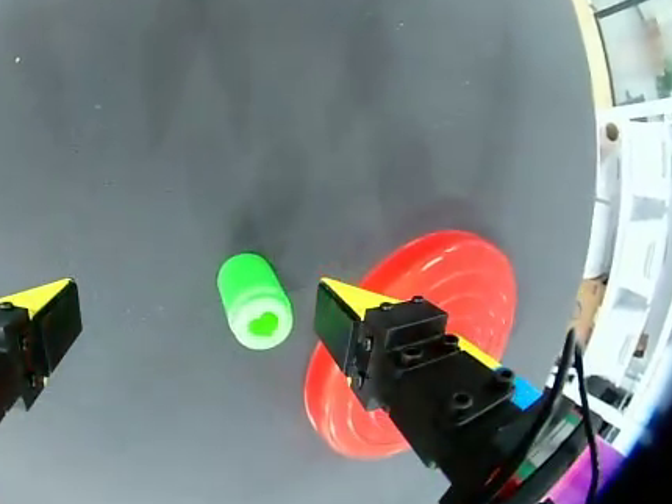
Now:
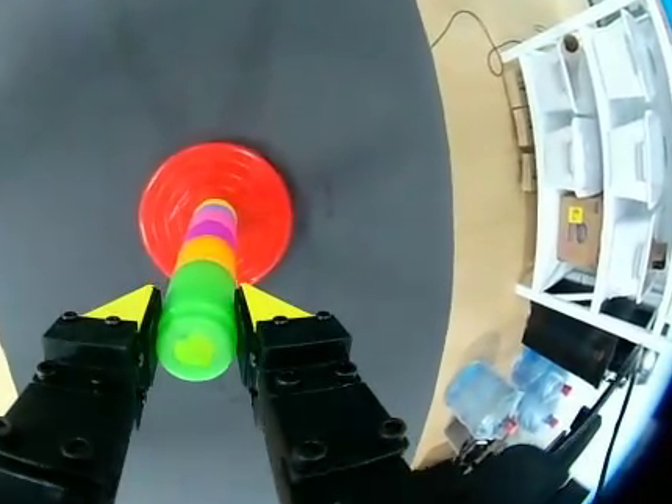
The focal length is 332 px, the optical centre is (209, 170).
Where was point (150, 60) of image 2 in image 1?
[386, 29]
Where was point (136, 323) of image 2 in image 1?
on the gripper
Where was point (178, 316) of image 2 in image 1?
moved
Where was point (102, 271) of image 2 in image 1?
[197, 436]
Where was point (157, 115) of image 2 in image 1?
[393, 151]
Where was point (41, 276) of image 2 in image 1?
[52, 417]
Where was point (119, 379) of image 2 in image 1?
on the gripper
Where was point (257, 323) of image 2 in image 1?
on the gripper
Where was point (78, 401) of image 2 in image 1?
on the gripper
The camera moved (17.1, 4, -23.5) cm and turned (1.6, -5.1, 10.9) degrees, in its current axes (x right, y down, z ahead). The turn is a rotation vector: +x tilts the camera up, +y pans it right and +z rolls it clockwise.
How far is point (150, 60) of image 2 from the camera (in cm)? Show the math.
Match in image 1: (386, 29)
Lens distortion: too large to triangulate
Estimated depth: about 38.7 cm
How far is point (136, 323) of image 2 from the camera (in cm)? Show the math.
Match in image 1: it moves with the camera, so can't triangulate
Estimated depth: about 8.6 cm
